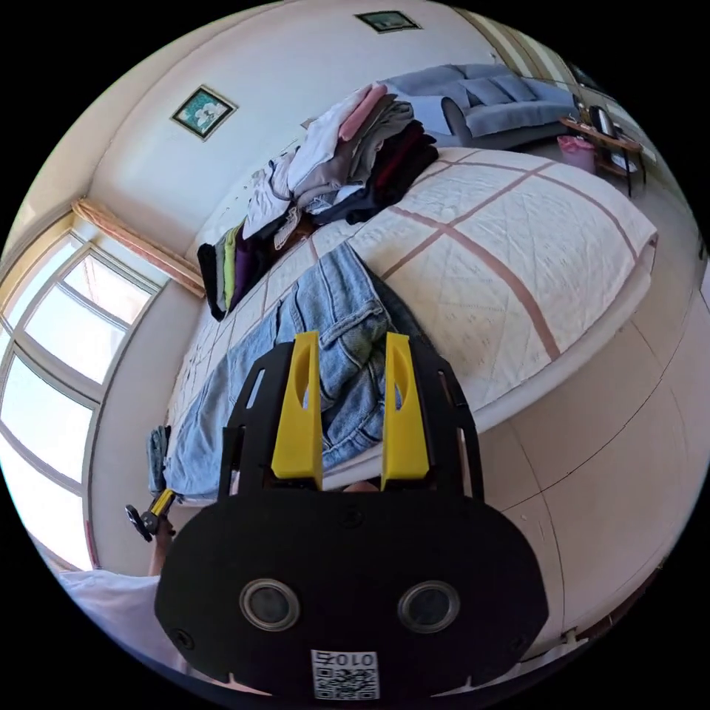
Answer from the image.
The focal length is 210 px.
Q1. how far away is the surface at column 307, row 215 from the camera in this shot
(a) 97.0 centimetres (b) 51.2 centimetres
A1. b

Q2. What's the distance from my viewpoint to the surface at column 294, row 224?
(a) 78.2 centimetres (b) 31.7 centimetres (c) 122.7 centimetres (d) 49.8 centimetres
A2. d

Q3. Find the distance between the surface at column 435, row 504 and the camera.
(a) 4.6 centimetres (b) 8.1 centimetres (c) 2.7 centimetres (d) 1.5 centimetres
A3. a

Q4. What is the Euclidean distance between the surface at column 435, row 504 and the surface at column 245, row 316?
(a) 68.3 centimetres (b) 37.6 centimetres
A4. a

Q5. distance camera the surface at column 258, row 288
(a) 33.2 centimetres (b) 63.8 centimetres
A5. b

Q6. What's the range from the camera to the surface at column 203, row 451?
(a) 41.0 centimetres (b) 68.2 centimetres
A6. a

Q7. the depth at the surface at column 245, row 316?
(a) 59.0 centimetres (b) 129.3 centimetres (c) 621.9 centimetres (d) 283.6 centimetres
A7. a

